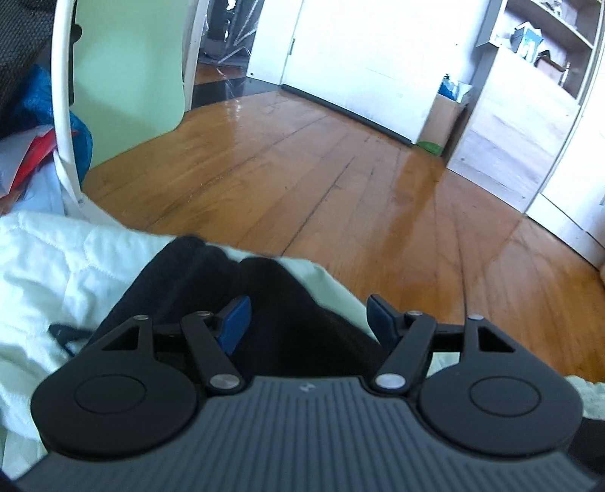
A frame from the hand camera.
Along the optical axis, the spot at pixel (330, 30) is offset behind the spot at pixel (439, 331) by 38.8 inches.
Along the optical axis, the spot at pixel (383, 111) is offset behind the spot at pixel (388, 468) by 45.2 inches.
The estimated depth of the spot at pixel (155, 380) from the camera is 2.3 inches.
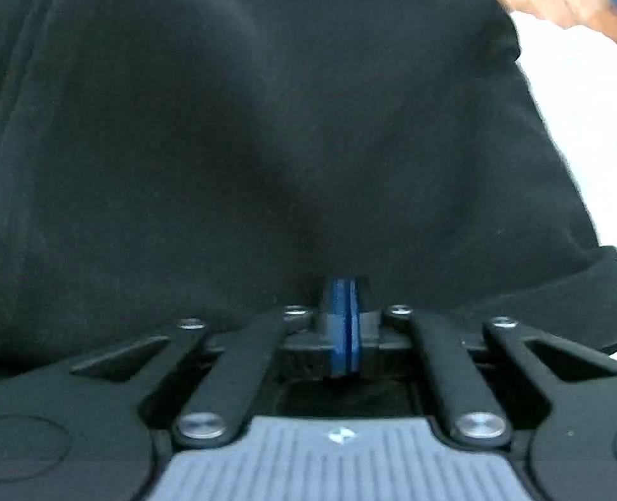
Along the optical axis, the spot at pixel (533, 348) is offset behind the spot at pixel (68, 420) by 0.9 inches.
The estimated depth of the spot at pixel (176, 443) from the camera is 2.8 inches.
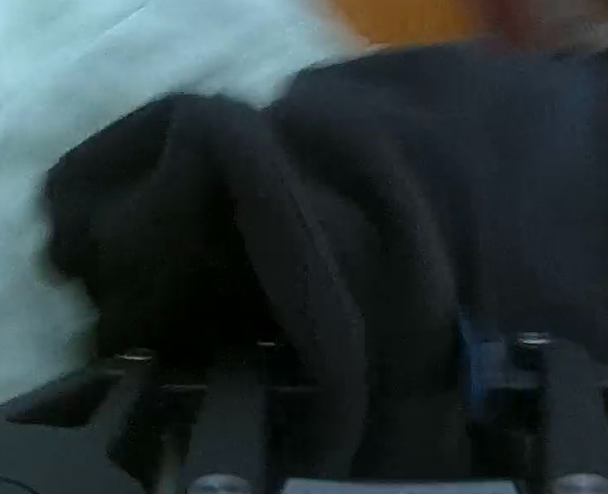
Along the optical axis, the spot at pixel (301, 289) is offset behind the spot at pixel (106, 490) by 1.3 inches.
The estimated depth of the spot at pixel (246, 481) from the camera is 2.8 inches.
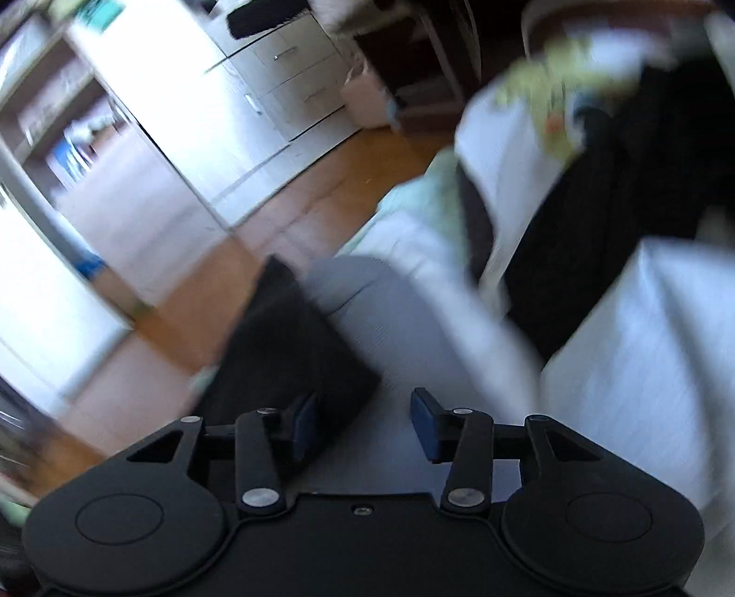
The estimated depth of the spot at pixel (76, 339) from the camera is 46.1 inches.
